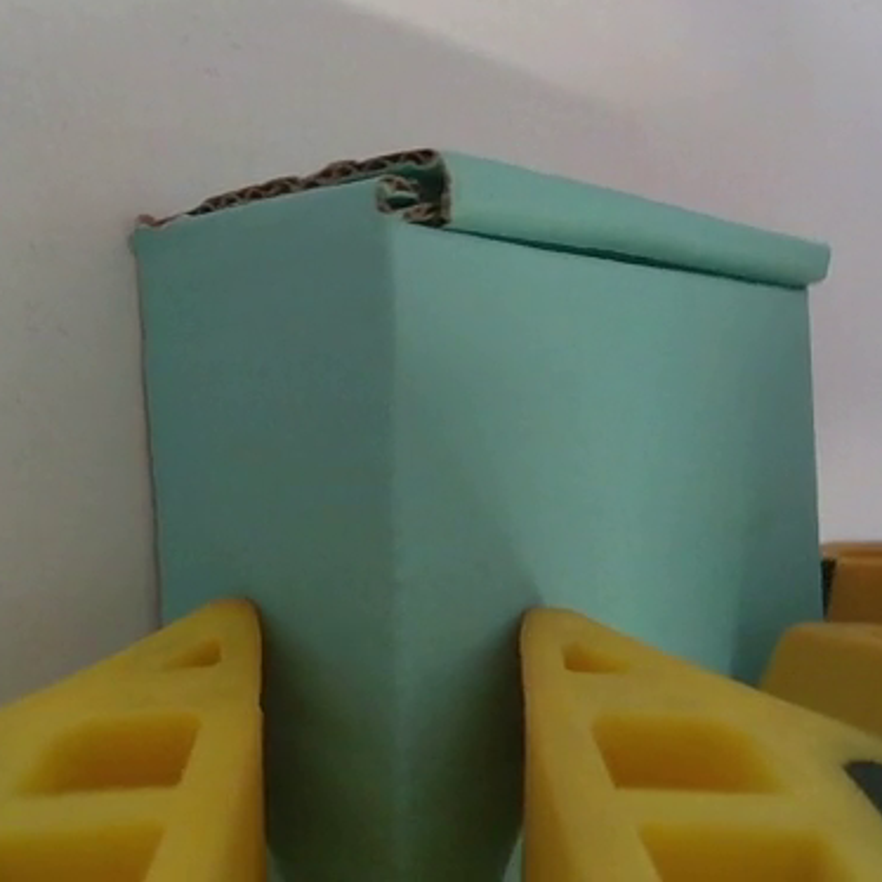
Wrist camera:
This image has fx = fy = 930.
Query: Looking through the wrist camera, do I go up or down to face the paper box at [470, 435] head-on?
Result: up
